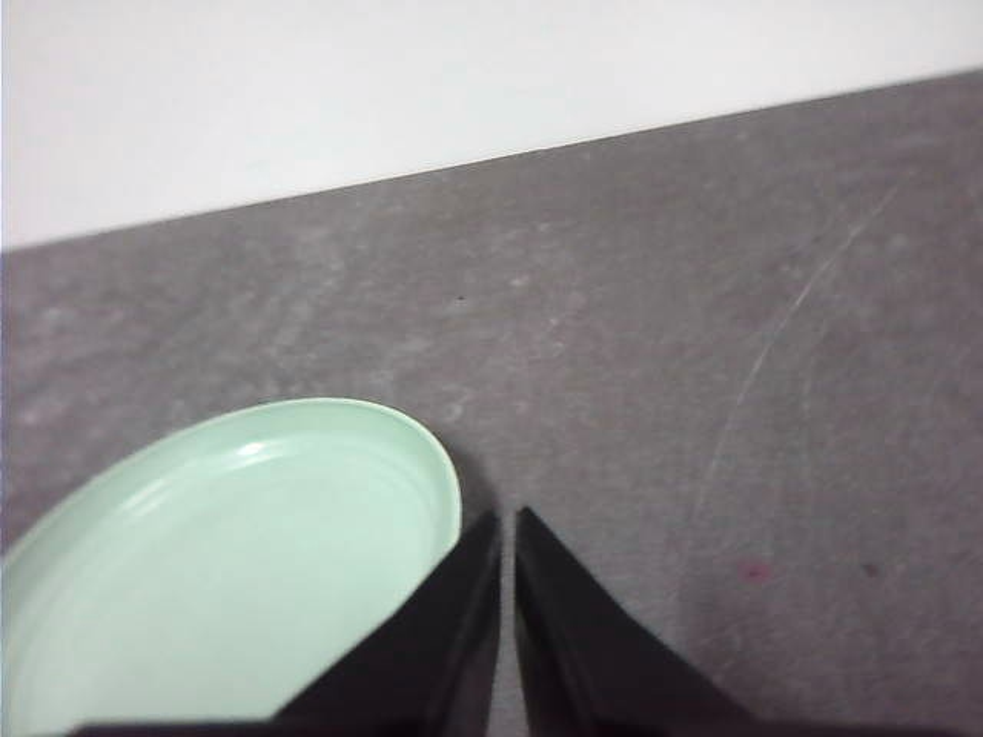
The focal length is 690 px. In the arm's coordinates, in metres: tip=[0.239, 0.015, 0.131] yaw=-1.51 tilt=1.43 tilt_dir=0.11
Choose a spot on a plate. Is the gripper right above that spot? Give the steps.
Plate: pixel (192, 587)
Going straight down, the gripper lands: below the image
Gap right in the image ≈ -0.164 m
Gap up in the image ≈ 0.115 m
Image right, in the arm's axes = (cos(yaw), sin(yaw)) = (cos(-1.51), sin(-1.51)) = (0.061, -0.998)
Image up, in the arm's axes = (-sin(yaw), cos(yaw)) = (0.998, 0.061)
Move = gap right × image right + gap up × image up = -0.164 × (0.061, -0.998) + 0.115 × (0.998, 0.061) = (0.105, 0.171) m
Goal = tip + move = (0.239, 0.015) + (0.105, 0.171) = (0.344, 0.186) m
Length of the move = √(0.105² + 0.171²) = 0.201 m
Lined up (within 0.02 m)? 0.201 ≥ 0.02, so no
